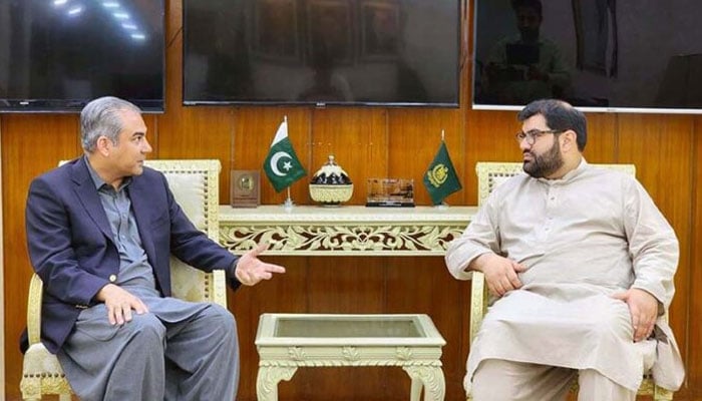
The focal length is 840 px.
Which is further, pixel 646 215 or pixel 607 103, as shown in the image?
pixel 607 103

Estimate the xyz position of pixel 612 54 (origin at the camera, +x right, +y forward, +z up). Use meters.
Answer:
(1.09, 3.50, 0.61)

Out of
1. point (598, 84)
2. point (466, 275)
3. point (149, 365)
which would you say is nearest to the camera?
point (149, 365)

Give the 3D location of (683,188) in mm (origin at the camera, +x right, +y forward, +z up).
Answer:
(1455, 3664, 50)

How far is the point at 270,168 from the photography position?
11.1 ft

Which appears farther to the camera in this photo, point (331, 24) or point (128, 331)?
point (331, 24)

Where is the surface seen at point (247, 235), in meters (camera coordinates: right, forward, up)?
(-0.40, 3.21, -0.13)

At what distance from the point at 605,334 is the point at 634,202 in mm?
550

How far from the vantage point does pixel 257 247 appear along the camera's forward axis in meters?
2.94

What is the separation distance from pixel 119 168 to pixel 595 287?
158 cm

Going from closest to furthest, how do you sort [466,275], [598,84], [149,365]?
1. [149,365]
2. [466,275]
3. [598,84]

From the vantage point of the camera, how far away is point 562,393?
271 centimetres

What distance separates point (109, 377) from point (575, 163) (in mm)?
1680

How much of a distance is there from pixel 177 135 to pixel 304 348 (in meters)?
1.26

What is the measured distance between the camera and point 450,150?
143 inches

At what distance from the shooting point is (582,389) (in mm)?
2510

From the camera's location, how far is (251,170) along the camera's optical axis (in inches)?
138

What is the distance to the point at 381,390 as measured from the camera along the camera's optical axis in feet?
12.1

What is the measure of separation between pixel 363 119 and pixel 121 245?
130cm

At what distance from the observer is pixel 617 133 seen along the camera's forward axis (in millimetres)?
3639

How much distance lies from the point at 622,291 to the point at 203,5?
197 cm

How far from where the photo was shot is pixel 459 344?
370cm
